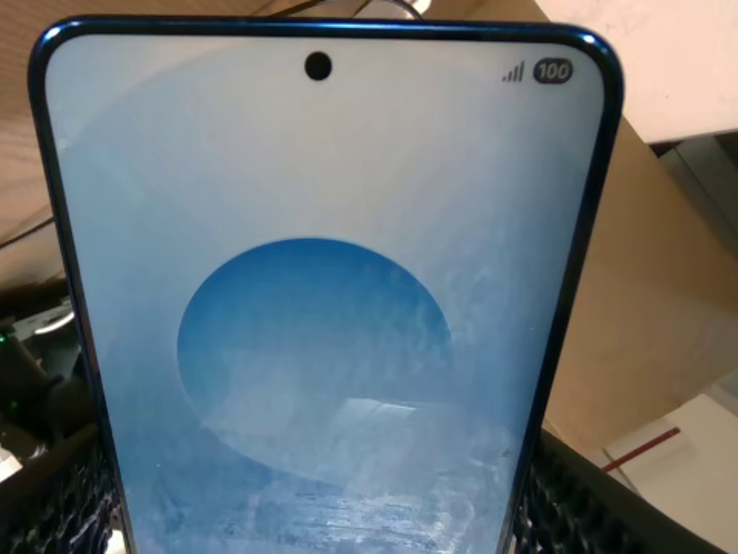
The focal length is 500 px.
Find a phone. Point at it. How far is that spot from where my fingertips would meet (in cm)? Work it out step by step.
Where the fingertips would meet: at (315, 454), depth ≈ 9.5 cm
Phone: at (325, 177), depth ≈ 6.6 cm
Ahead = object depth - fingertip depth = 6.6 - 9.5 = -2.9 cm
Right of the fingertips ≈ 0.2 cm
Down from the fingertips ≈ -4.7 cm
Total distance = √(ahead² + right² + down²) = √((-2.9)² + 0.2² + (-4.7)²) = 5.5 cm
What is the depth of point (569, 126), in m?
0.062
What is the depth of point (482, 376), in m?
0.077
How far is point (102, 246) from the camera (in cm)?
7.0
